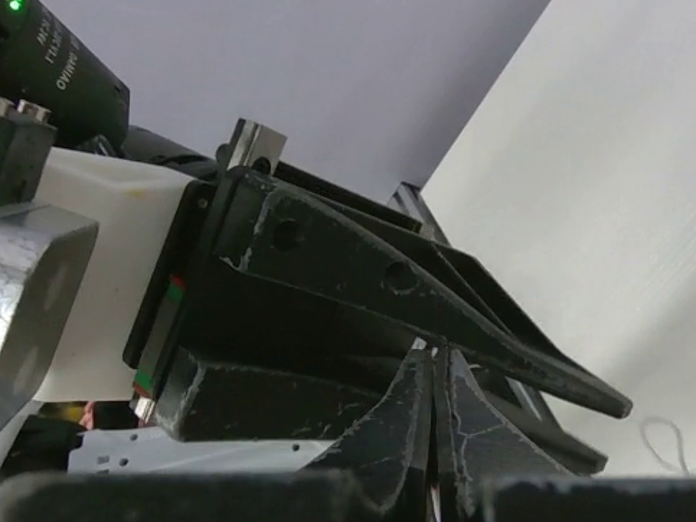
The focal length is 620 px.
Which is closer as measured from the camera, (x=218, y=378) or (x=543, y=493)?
(x=543, y=493)

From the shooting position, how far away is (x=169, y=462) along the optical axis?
1.425 ft

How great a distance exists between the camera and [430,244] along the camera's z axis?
202mm

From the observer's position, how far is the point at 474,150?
62.6 centimetres

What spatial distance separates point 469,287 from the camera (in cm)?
19.5

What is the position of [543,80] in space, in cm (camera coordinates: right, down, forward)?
(18.2, -16.7, 56.3)

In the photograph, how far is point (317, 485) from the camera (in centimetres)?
3.4

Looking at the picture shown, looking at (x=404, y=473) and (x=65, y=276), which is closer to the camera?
(x=404, y=473)

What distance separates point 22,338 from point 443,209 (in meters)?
0.557

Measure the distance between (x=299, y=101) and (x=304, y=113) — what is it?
15 millimetres

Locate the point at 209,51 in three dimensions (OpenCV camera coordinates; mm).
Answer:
(-119, -185, 584)

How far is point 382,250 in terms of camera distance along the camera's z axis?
0.515 feet

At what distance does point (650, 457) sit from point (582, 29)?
0.367 m

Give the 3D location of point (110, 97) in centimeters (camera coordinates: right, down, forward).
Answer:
(-7.2, -5.0, 20.7)

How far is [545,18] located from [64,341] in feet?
1.815

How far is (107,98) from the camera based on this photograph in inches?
8.05

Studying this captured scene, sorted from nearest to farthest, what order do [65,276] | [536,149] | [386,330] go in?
1. [65,276]
2. [386,330]
3. [536,149]

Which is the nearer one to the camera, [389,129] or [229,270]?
[229,270]

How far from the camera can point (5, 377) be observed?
0.119 meters

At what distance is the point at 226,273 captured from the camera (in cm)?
15.7

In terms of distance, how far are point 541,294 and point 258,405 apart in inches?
15.66

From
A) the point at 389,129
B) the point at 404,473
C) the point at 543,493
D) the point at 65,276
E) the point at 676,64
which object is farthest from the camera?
the point at 389,129

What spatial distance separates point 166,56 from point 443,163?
0.924ft
